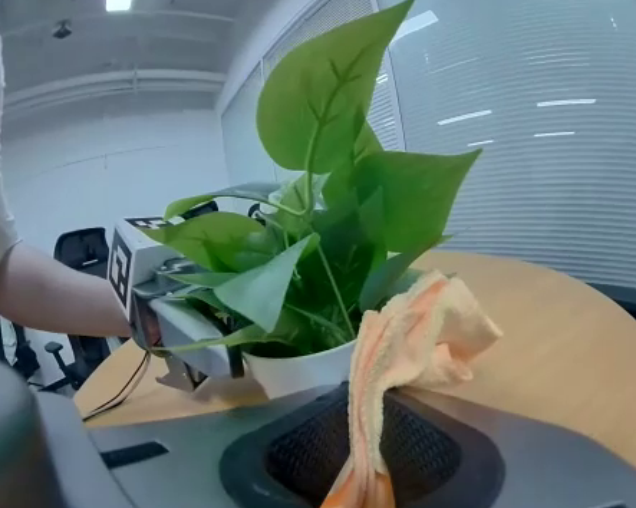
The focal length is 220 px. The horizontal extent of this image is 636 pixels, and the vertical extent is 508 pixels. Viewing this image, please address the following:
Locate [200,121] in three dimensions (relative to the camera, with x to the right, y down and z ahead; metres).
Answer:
(-1.522, -1.656, 2.470)

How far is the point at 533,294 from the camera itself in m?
0.25

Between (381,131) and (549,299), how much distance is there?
0.95 metres

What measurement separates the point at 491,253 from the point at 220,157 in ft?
9.45

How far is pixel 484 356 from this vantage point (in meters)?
0.17

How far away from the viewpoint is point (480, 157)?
2.043 feet

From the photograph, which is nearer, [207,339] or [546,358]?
[207,339]

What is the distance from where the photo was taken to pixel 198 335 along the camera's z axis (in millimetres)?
114

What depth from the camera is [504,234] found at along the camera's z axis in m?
0.60

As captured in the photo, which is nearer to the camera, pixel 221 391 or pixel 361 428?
pixel 361 428

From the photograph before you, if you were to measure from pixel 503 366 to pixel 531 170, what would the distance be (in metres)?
0.74

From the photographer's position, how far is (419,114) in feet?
2.50

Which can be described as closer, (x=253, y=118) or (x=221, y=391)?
(x=221, y=391)

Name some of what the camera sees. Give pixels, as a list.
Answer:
- flower pot (297, 370)
- peach-coloured cloth (419, 332)

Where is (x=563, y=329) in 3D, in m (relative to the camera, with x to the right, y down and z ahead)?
(0.299, 0.089, 0.152)

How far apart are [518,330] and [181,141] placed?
3277mm

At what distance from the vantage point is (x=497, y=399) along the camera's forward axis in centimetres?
11.8

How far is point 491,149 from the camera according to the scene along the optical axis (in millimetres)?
584
